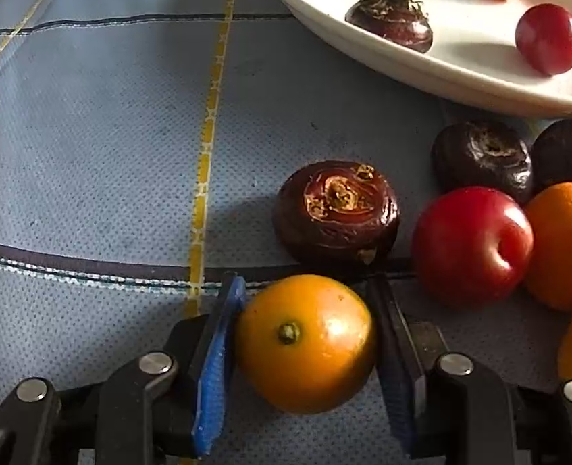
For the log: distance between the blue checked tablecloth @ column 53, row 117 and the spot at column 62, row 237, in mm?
74
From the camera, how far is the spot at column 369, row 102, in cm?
18.5
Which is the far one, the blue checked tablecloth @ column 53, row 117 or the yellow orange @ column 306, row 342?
blue checked tablecloth
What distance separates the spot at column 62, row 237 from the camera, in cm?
14.3
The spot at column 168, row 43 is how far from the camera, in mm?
208
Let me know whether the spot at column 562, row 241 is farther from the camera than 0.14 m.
No
